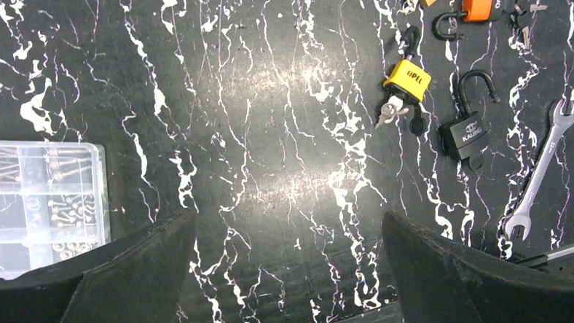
The off-center distance of the padlock at (x=406, y=84) from the gripper centerline is 6 inches right.
Straight-line range from the fingertips to the curved shackle at (x=479, y=73): 15 inches.
The forward offset of the padlock at (x=406, y=84) from the gripper's fingertips along the approach axis is 10 inches.
